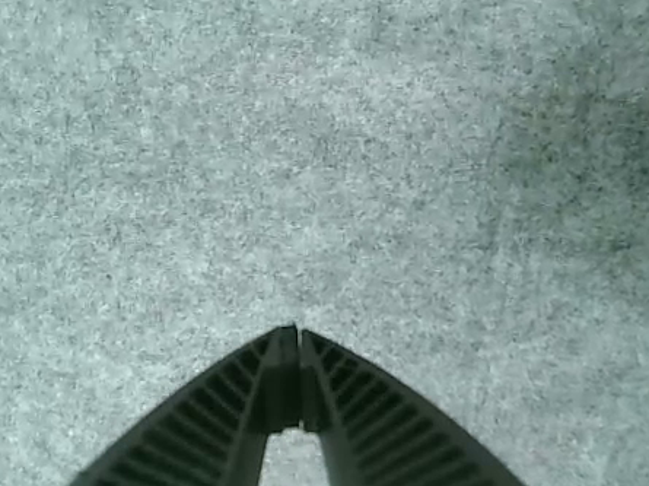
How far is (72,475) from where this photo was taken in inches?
10.92

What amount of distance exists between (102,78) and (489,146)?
15.3 cm

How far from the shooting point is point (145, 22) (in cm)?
25.8

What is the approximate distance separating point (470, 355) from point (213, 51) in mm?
149

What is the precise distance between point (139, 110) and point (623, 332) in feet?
0.65

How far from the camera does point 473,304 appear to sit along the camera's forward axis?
237mm

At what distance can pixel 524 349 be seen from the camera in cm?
23.4

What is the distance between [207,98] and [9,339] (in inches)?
5.18

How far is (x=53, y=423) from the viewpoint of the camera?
0.28 m

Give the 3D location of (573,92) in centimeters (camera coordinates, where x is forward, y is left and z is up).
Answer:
(22.5, -8.6, 5.2)

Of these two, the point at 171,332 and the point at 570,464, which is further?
the point at 171,332

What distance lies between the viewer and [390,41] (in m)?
0.24

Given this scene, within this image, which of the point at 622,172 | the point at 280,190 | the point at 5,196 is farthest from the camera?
the point at 5,196

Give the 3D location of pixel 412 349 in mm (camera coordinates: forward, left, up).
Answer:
(242, -32, -39)

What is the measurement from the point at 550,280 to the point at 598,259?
0.02 metres

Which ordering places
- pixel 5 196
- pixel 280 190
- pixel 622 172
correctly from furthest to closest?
pixel 5 196, pixel 280 190, pixel 622 172

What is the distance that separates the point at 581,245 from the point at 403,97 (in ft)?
0.27

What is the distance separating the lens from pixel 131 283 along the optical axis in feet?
0.87

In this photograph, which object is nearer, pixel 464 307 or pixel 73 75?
pixel 464 307

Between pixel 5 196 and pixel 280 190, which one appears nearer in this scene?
pixel 280 190

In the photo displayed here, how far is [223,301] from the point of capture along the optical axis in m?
0.26

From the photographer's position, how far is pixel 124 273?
10.49 inches

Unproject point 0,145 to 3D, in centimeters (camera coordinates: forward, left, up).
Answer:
(27.6, 13.4, 4.0)
